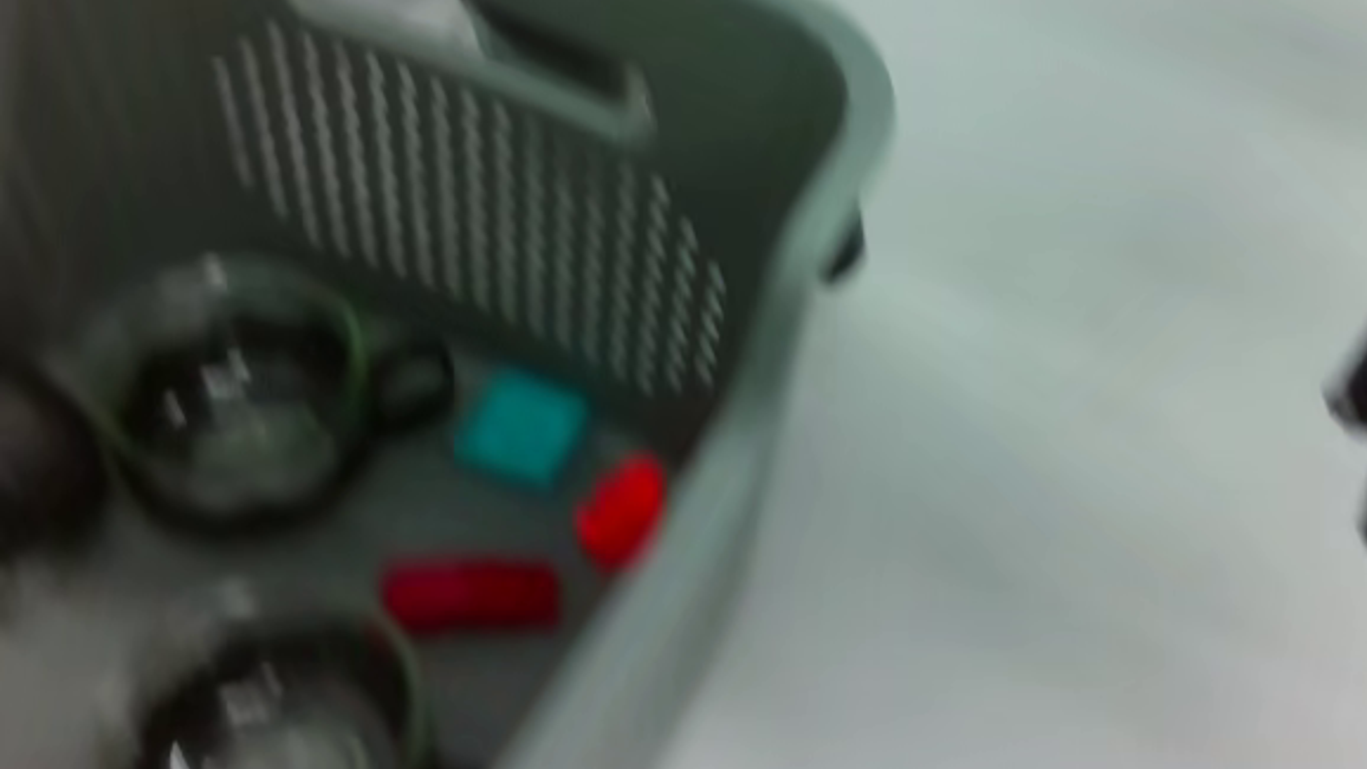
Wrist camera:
the teal block at [523, 434] width estimate (m) = 0.032
point-to-point distance the teal block at [523, 434]–the small red block at [618, 519] (m) = 0.044
